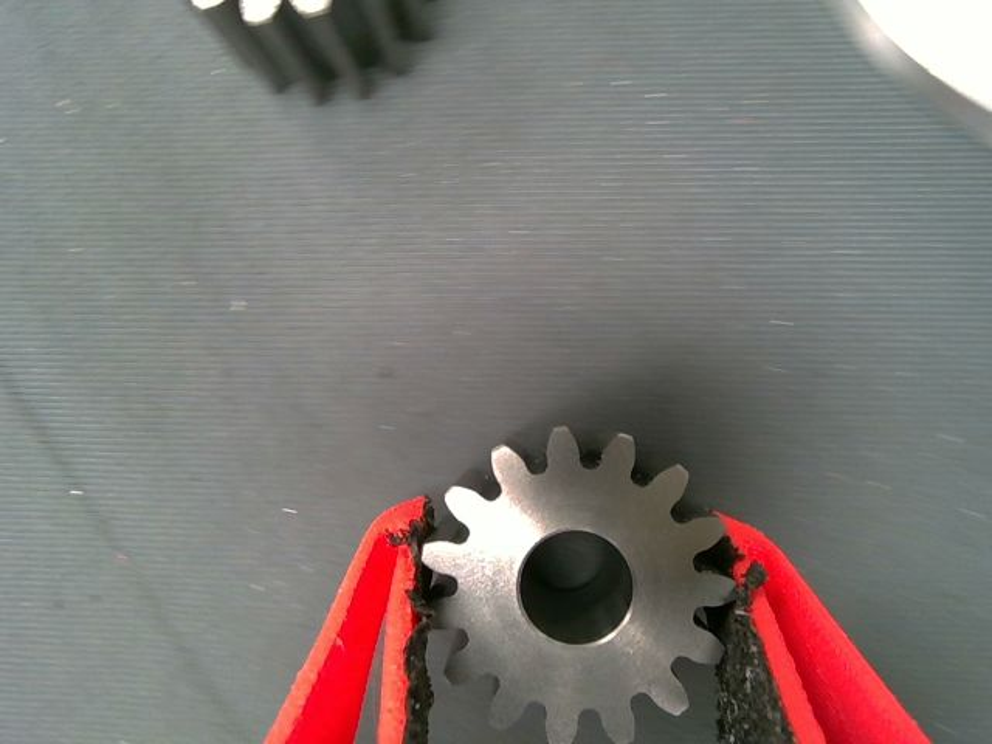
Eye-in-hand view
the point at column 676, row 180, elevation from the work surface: 0 cm
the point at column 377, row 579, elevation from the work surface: 2 cm
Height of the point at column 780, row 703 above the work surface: 3 cm
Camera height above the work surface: 10 cm
